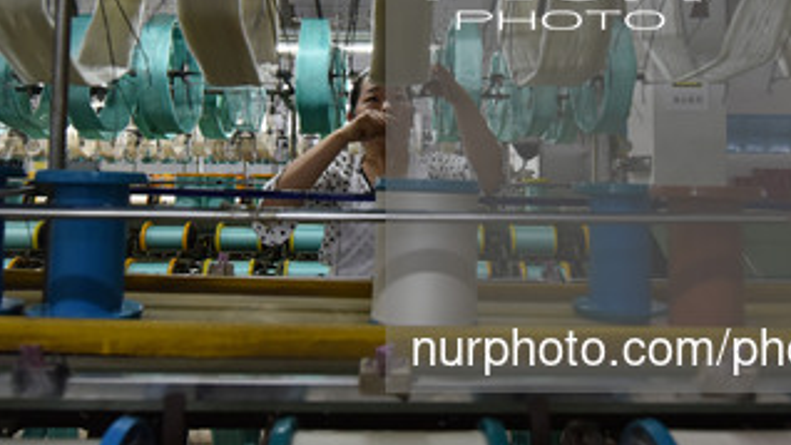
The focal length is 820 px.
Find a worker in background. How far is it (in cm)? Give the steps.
Pixel: (381, 160)
Opposite edges: (259, 239), (476, 105)
Apparent size = √((476 - 259)² + (239 - 105)²) = 255 px
Physical size ≈ 65.0 cm
Distance from the camera = focal length × physical size / apparent size = 820 × 65.0 / 255 = 209.0 cm
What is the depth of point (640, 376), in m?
1.31
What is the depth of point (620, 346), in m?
1.32
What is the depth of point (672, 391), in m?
1.30
